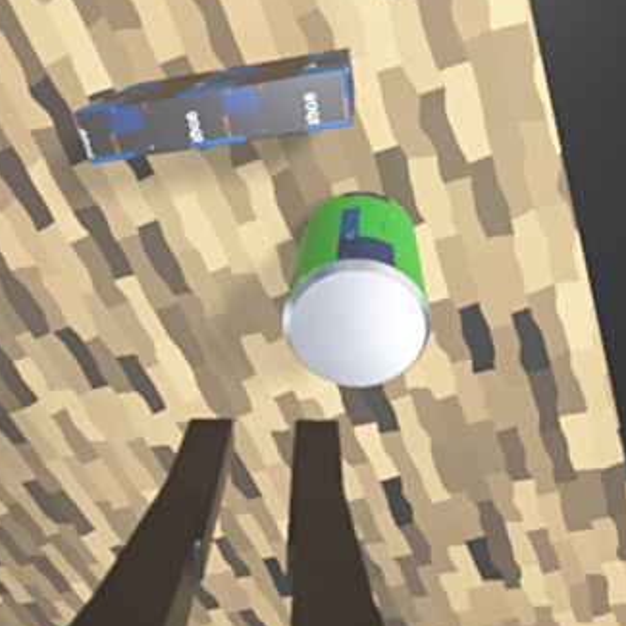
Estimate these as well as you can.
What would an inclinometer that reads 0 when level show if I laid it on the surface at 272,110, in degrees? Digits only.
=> 0
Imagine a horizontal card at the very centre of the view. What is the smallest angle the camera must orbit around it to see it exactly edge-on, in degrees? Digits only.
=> 60
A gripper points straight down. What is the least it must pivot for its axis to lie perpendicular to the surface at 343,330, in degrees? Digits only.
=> 0
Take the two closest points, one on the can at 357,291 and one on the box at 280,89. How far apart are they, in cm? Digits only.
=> 5.7
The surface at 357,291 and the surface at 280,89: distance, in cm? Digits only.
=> 10.0
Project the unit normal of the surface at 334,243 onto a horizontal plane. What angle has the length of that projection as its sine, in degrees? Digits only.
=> 90
